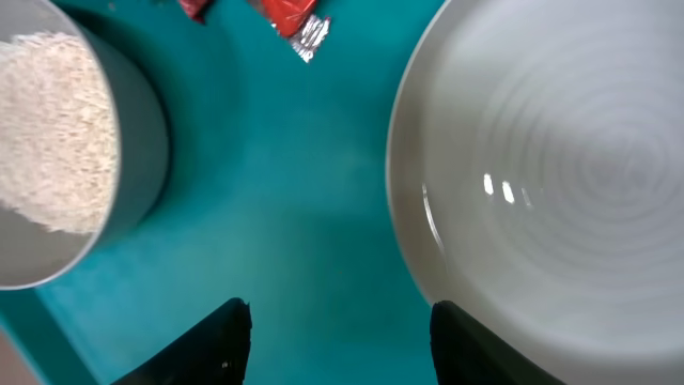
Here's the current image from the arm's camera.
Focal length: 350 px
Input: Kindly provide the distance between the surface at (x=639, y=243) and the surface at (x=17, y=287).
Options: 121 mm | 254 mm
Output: 254 mm
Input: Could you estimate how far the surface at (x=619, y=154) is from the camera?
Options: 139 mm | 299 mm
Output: 139 mm
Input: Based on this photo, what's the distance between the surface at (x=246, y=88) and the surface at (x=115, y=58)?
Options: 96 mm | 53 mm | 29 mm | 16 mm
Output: 53 mm
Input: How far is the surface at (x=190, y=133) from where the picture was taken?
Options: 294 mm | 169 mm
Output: 169 mm
